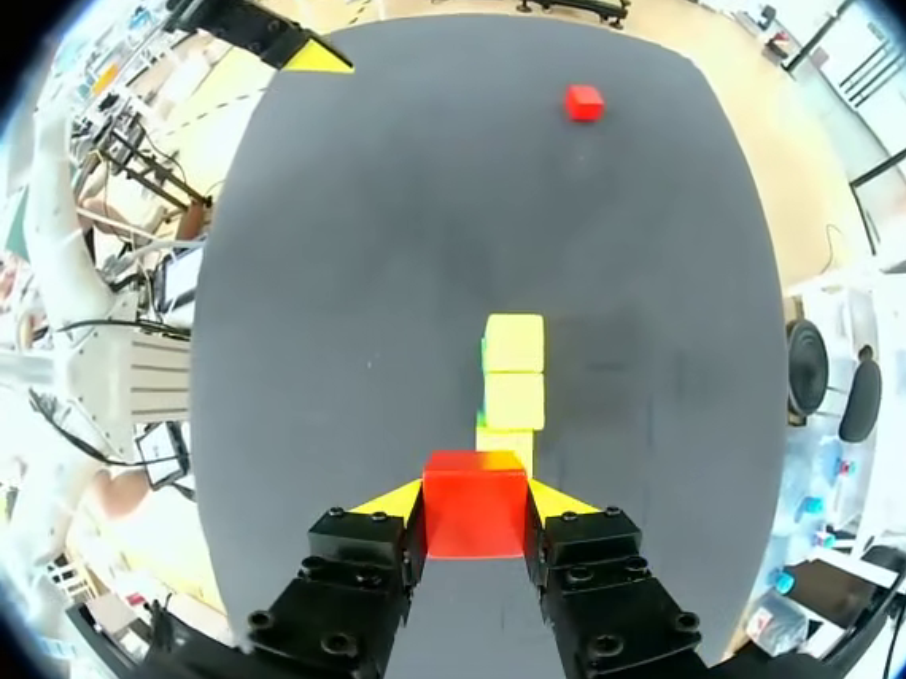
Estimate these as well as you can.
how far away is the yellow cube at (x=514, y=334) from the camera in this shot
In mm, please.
180 millimetres
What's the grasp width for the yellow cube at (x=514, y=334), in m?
0.032 metres
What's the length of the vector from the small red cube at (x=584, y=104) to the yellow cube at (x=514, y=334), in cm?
28.2 centimetres
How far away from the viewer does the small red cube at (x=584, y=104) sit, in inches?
10.4 inches
